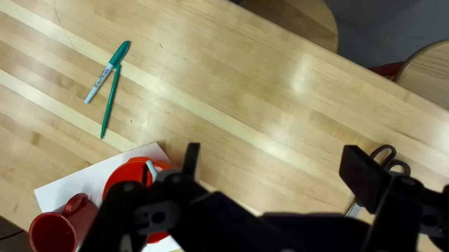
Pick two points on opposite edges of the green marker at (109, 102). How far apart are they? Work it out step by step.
Physical size: about 14.4 cm
Endpoints: (101, 138), (119, 64)
Apparent size = sqrt((119 - 101)^2 + (138 - 64)^2) = 76 px
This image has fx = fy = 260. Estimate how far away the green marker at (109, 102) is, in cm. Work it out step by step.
Distance = focal length * physical size / apparent size = 260 * 14.4 / 76 = 49.3 cm
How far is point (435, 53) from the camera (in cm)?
73.1
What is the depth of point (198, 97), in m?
0.466
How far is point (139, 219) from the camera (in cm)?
10.6
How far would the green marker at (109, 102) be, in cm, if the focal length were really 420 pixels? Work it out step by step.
Distance = focal length * physical size / apparent size = 420 * 14.4 / 76 = 79.6 cm
